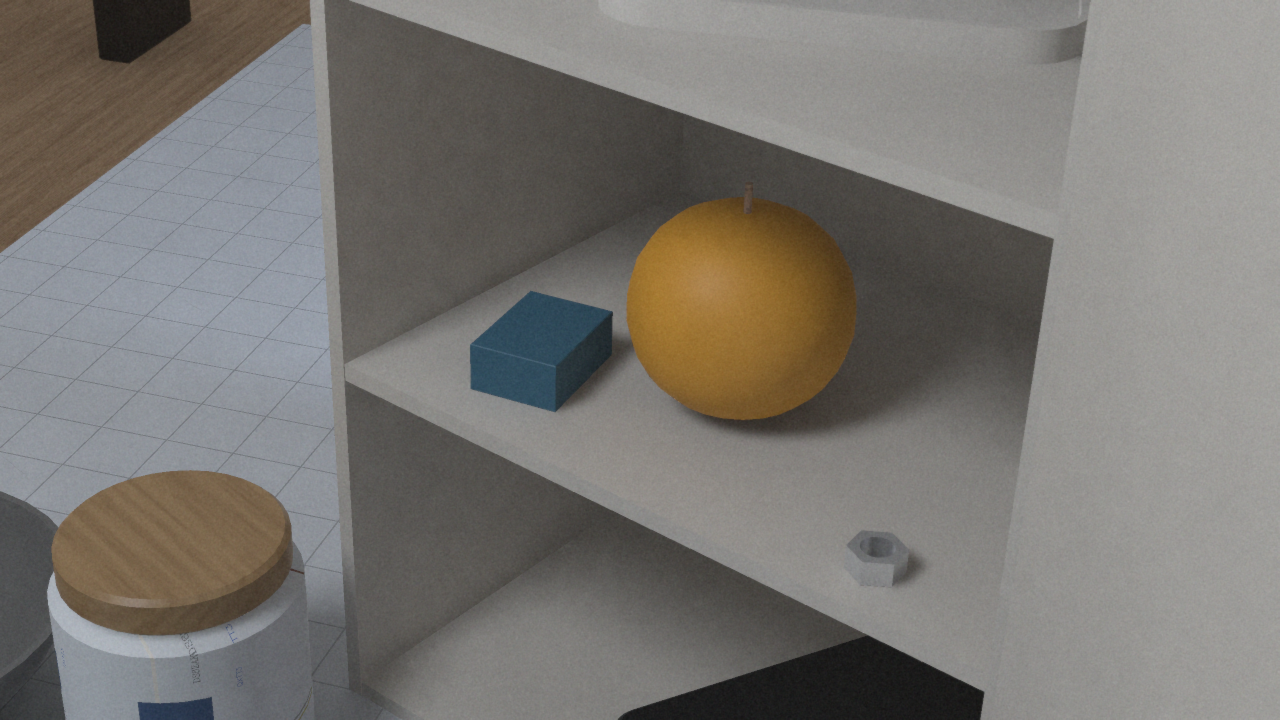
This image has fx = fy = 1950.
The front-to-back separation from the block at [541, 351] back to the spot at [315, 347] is thirty-three centimetres.
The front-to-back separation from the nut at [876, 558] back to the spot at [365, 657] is seventeen centimetres.
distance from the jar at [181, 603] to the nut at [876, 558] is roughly twenty-three centimetres
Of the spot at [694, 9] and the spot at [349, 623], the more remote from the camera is the spot at [349, 623].
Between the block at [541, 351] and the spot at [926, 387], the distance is thirteen centimetres.
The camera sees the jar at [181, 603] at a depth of sixty-four centimetres.
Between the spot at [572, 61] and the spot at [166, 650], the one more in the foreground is the spot at [572, 61].
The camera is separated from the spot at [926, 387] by sixty-seven centimetres.
